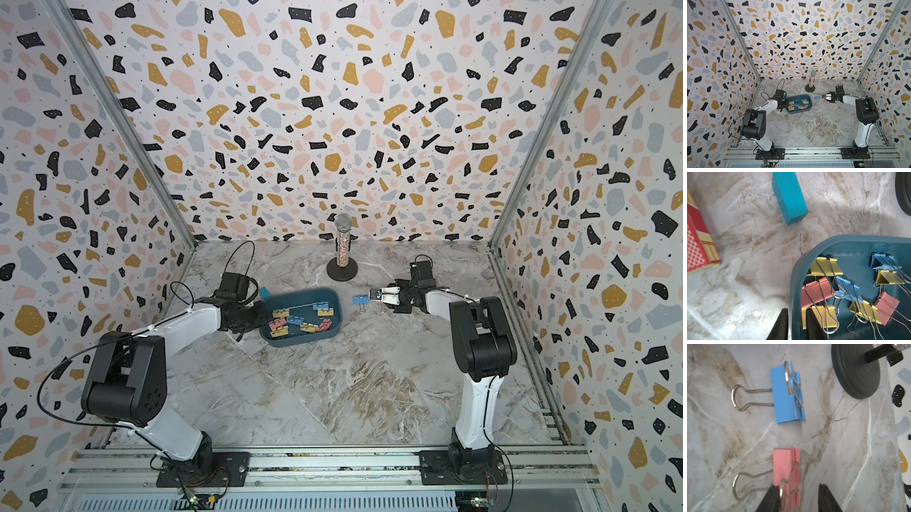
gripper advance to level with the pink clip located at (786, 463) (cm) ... 2.4
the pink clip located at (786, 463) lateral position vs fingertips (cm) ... 1.2 to the left
